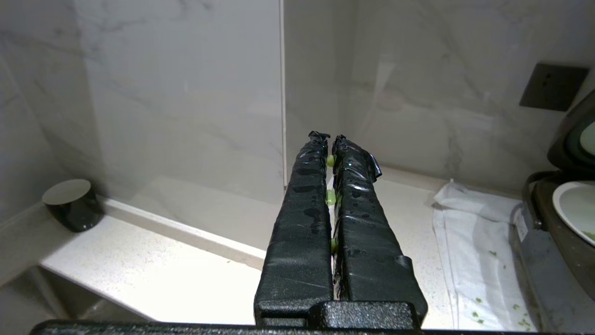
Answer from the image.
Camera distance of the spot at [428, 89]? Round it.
72cm, roughly.
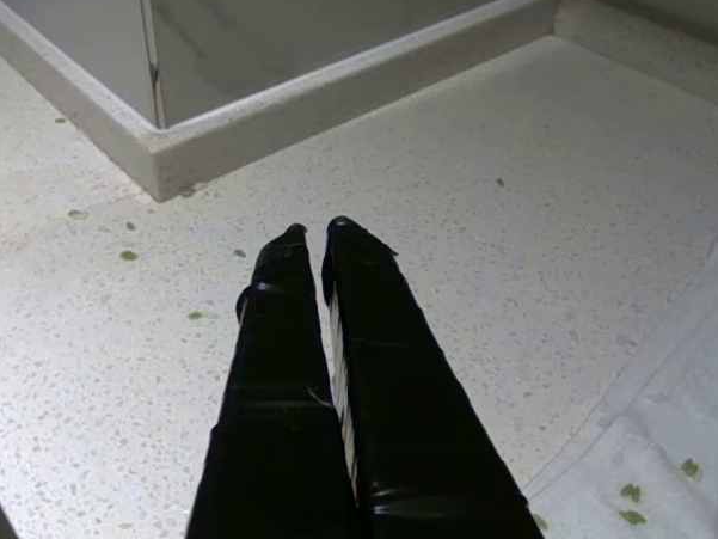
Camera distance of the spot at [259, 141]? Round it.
55cm, roughly.
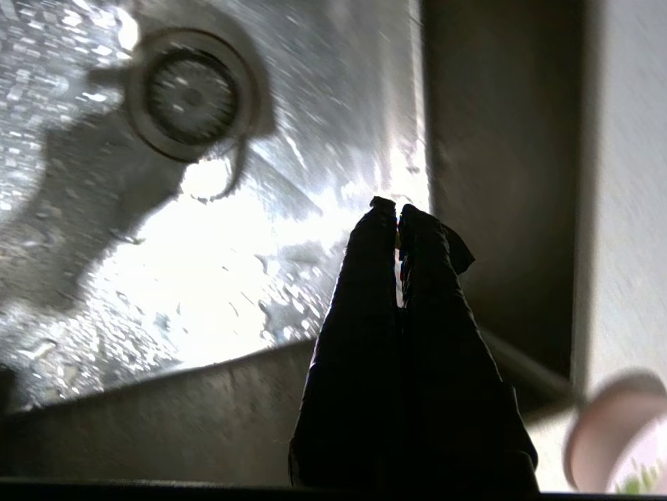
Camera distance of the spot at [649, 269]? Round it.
36cm, roughly.
